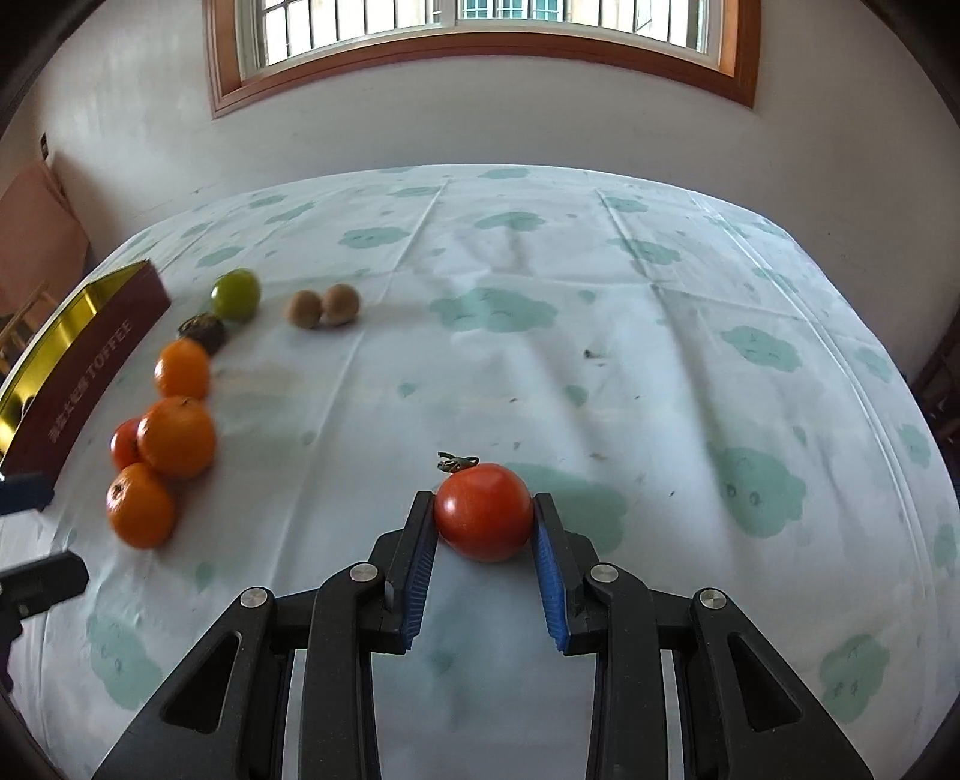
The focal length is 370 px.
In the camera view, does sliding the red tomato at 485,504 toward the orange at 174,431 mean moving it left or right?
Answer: left
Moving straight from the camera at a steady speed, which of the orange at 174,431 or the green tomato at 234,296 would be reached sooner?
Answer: the orange
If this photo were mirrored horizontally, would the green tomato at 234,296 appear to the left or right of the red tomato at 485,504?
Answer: right
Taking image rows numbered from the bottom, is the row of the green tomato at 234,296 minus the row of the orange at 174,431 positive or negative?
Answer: positive
